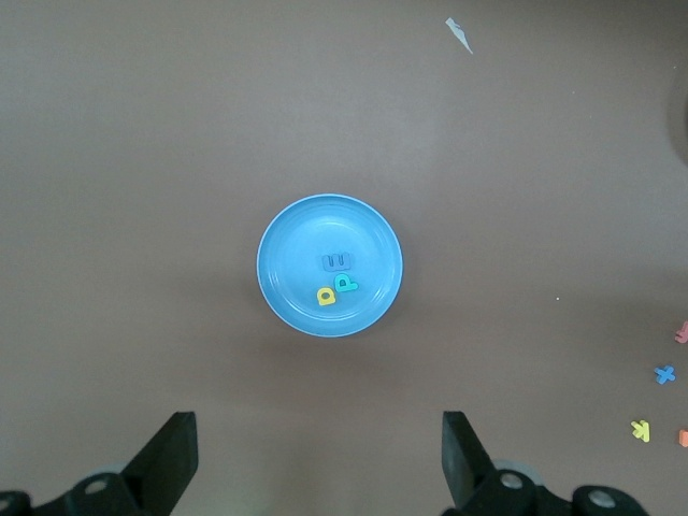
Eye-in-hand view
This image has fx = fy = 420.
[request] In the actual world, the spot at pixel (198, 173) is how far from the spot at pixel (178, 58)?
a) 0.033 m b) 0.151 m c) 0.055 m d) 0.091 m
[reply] b
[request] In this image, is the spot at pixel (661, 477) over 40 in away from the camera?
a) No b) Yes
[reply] a
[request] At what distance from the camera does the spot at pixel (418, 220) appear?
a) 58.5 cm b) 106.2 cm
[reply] a
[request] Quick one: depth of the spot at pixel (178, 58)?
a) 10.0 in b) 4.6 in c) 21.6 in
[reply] c
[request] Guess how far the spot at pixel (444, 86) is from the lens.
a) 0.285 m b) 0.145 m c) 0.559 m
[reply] c
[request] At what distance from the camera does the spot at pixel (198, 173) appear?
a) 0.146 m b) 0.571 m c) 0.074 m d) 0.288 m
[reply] b
